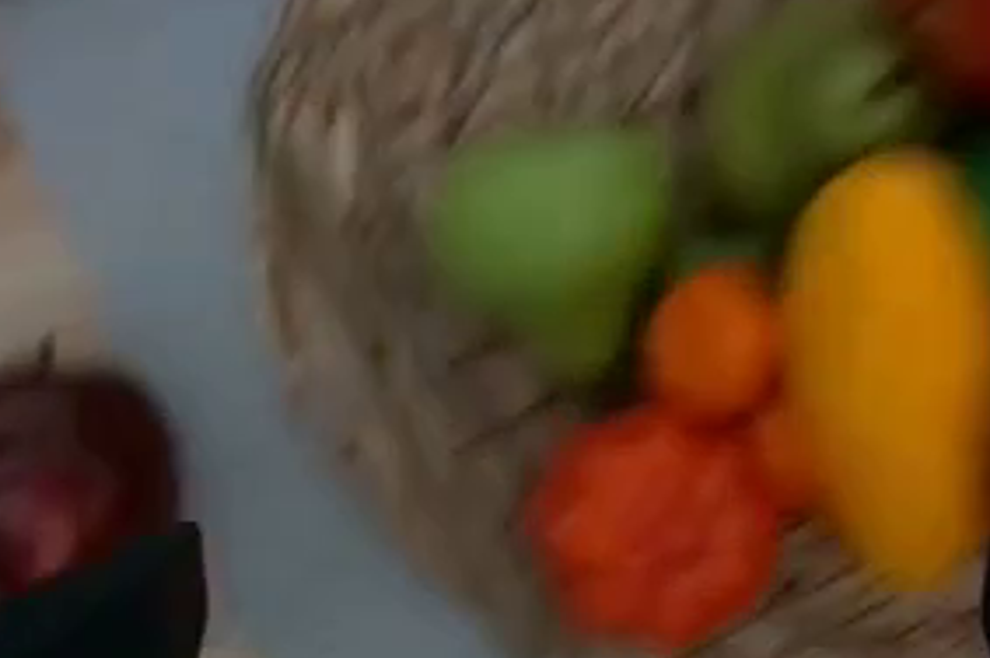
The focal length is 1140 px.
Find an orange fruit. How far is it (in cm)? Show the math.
Location: (708, 334)
Edge pixels: (710, 267), (710, 418)
Size in the image = 418 - 267 = 151 px
Actual size ≈ 4.4 cm
Depth = focal length · actual size / size in the image = 1140 · 4.4 / 151 = 33.2 cm
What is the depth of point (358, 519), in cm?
39.8
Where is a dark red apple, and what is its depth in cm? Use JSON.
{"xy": [50, 456], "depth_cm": 32.5}
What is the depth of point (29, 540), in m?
0.321
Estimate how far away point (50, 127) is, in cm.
39.5
